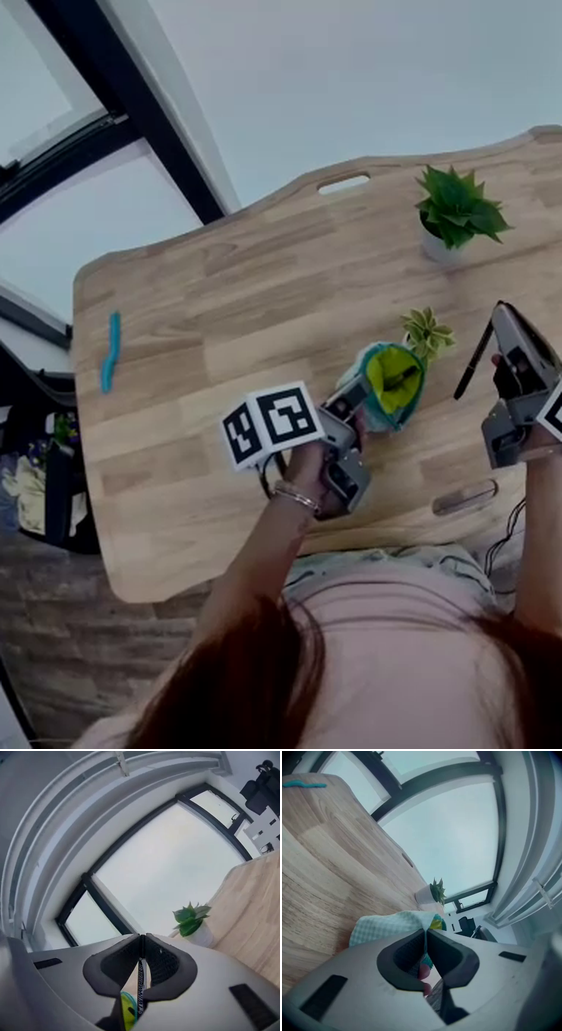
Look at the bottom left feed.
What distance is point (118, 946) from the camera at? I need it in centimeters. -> 7.6 centimeters
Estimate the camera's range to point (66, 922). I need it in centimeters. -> 111.6 centimeters
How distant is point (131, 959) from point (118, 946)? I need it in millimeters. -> 30 millimeters
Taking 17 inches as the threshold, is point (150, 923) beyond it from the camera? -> yes
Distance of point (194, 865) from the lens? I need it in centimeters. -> 86.6 centimeters
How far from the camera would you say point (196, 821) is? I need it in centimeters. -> 86.5 centimeters
